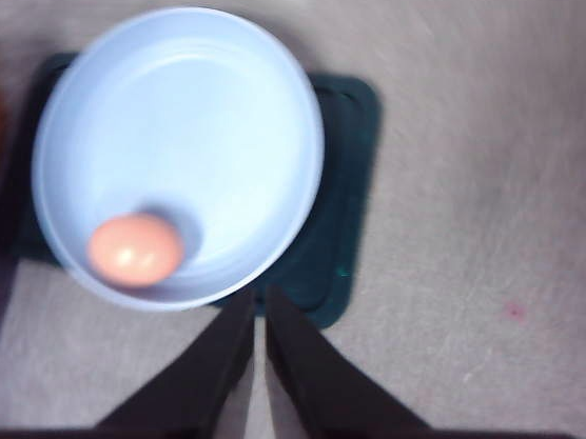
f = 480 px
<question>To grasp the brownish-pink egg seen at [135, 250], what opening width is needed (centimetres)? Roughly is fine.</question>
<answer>6cm</answer>
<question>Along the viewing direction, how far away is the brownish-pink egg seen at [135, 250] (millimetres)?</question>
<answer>290mm</answer>
